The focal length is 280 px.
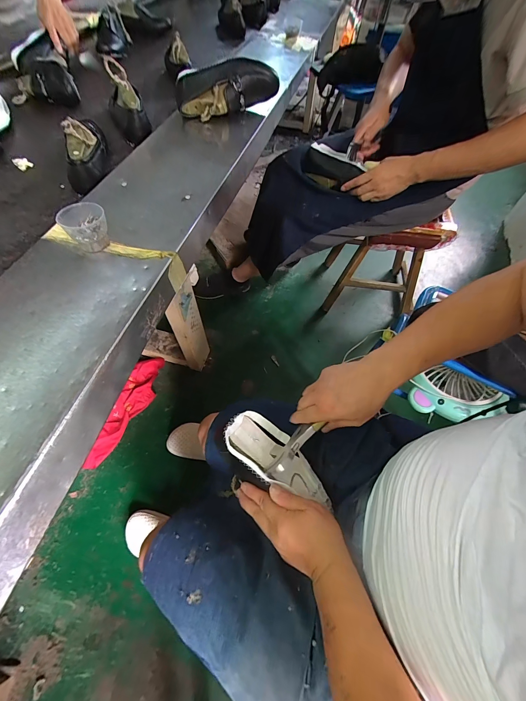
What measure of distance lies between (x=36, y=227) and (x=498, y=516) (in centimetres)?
77.7

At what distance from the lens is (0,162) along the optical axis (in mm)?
649

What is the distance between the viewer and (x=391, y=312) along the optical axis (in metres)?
1.274

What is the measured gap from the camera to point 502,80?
0.623 m

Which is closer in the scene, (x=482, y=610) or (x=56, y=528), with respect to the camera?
(x=482, y=610)

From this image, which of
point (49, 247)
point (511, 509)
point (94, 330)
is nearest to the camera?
point (511, 509)

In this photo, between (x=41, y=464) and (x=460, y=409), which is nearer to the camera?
(x=41, y=464)

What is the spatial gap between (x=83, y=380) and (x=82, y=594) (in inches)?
31.89

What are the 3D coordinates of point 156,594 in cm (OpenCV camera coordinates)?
(-14.3, 32.9, 38.3)

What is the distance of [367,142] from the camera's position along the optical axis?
0.794 metres

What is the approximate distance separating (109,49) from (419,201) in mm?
1144

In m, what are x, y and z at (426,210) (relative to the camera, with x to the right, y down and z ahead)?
(0.480, -0.413, 0.836)

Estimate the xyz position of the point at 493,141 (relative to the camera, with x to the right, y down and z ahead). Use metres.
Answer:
(0.482, -0.438, 0.597)

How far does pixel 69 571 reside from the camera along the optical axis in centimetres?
79.6

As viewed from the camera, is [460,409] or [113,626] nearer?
[460,409]

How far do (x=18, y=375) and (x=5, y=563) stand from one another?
7.56 inches

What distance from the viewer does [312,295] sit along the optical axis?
133.3 cm

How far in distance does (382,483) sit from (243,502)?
193 millimetres

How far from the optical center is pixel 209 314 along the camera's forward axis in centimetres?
118.0

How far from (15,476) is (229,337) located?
0.901 meters

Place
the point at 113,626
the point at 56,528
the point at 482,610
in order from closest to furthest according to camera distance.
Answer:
the point at 482,610, the point at 113,626, the point at 56,528

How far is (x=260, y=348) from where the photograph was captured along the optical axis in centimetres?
115.9

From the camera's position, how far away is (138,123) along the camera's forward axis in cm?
66.1
